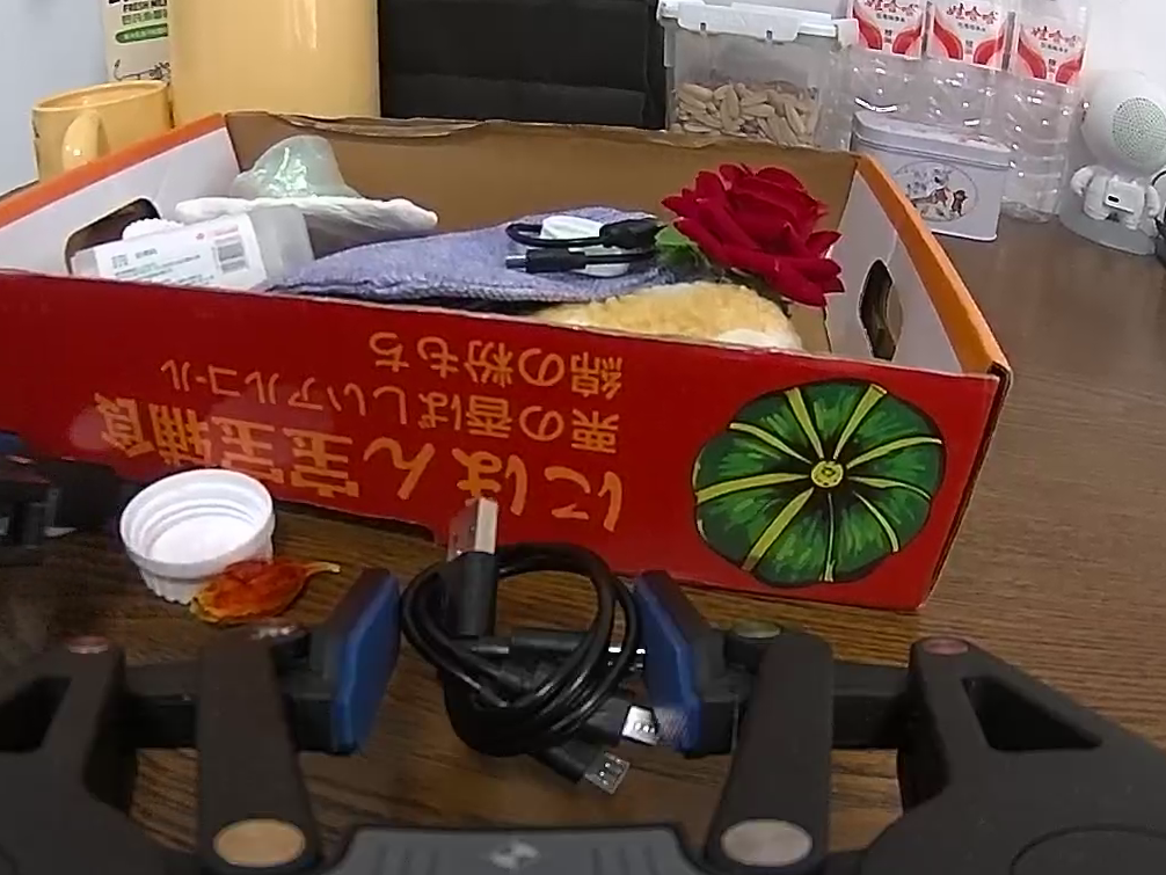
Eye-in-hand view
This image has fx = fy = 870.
Question: If we keep only the pixel columns to the left of the red rose near (751, 226)'s center, is the orange wrapper's center kept?
Answer: yes

Question: A vertical partition drawn in the image halfway between the orange wrapper and the red rose near (751, 226) splits the picture in two. Which part holds the orange wrapper: right or left?
Answer: left

Question: If the photo were read like a map with north at the top, which of the orange wrapper or the red rose near (751, 226) would be further north?
Answer: the red rose

